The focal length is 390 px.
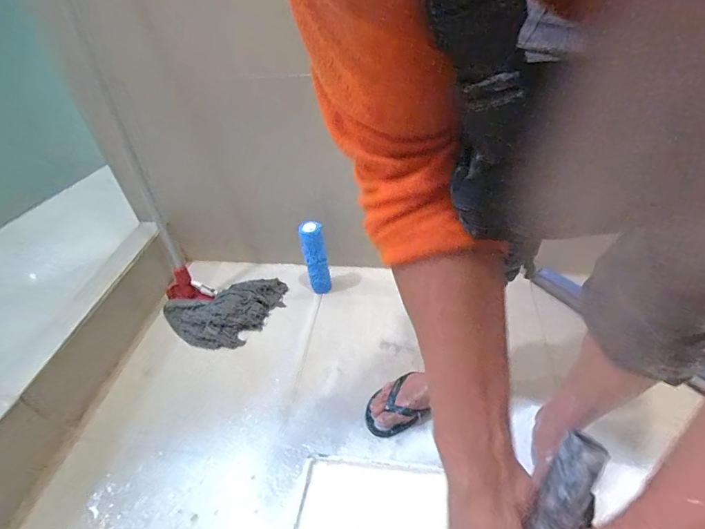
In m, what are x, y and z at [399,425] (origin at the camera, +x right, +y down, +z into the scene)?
(0.100, 0.344, 0.824)

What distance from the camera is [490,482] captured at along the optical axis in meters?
0.263

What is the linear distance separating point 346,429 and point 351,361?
0.592ft

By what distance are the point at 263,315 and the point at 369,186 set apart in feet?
2.843

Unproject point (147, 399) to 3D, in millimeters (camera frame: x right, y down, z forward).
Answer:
(-501, 330, 945)

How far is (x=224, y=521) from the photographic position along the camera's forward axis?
2.409ft

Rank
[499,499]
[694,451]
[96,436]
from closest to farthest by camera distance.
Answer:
[694,451], [499,499], [96,436]

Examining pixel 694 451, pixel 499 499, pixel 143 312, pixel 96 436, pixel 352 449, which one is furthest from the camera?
pixel 143 312

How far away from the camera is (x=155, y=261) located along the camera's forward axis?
3.705 feet

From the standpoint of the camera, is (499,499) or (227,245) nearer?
(499,499)

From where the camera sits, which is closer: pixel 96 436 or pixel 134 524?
pixel 134 524

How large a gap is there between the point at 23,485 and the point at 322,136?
1.064 m

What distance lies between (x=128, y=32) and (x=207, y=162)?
35.8cm

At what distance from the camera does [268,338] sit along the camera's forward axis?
3.433ft

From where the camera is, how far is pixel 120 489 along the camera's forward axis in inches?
30.79

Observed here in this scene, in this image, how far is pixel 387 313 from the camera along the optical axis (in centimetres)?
107.3

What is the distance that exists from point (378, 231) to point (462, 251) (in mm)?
61

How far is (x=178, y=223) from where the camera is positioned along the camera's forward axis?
101.1cm

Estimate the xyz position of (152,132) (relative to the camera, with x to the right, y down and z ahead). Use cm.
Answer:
(-46.2, -30.6, 89.6)

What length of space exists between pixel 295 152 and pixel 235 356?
0.583 meters

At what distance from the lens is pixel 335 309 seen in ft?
3.630

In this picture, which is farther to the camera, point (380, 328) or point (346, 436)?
point (380, 328)

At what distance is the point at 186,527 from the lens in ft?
2.391
